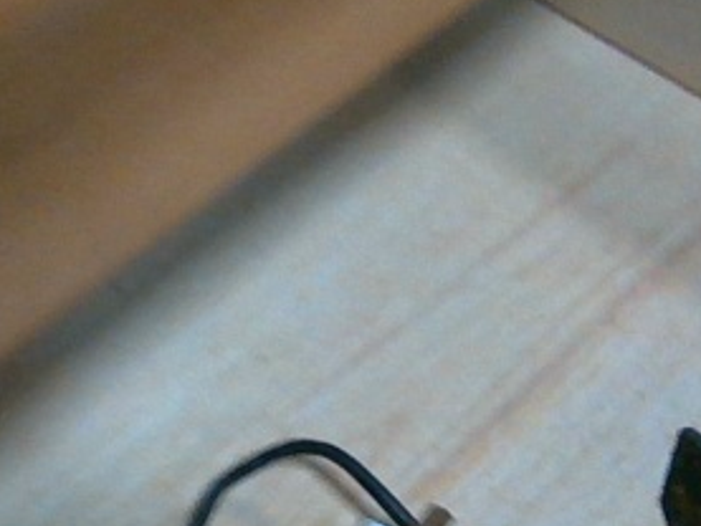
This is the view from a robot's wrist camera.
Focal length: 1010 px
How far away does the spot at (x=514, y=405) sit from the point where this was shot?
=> 0.283 m.
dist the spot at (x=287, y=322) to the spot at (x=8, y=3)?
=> 0.212 m.
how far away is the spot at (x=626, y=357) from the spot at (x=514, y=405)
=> 0.036 m.
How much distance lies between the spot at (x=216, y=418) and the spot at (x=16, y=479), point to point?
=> 0.057 m.
